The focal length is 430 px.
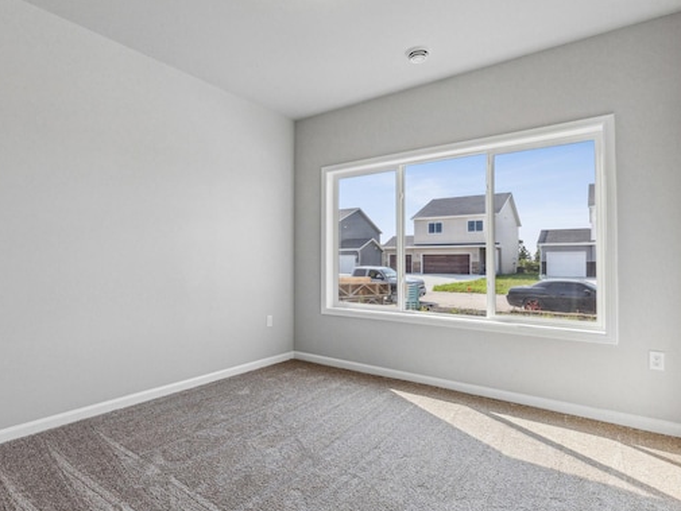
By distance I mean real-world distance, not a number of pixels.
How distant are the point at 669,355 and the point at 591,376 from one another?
1.48ft

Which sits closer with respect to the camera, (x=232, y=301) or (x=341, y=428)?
(x=341, y=428)

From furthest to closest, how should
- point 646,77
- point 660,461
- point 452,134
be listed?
1. point 452,134
2. point 646,77
3. point 660,461

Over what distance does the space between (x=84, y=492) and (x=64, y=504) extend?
10cm

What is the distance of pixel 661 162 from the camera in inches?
111

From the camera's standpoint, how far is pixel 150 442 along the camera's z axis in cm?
239

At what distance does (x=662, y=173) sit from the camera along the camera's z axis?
282cm

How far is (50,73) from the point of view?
2545 millimetres

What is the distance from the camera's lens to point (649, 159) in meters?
2.86

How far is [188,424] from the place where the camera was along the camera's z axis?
8.81 ft

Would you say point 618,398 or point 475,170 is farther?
point 475,170

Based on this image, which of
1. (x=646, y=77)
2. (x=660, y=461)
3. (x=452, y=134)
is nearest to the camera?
(x=660, y=461)

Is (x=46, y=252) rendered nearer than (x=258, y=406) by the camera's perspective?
Yes

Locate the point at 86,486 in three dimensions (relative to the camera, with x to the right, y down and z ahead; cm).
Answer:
(-120, 109, 191)

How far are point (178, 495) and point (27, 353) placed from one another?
4.47 ft

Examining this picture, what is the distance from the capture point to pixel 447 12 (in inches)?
106

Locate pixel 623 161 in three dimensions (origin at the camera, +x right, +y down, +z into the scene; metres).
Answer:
(1.83, -0.61, 2.94)

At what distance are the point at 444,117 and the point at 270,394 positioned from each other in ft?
8.77

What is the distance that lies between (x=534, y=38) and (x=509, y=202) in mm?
1163

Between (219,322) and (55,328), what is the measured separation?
1.35m

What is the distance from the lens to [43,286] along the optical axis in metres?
2.50

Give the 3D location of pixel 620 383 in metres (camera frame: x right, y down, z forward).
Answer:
(1.82, 0.84, 2.94)

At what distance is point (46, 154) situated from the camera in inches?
99.5
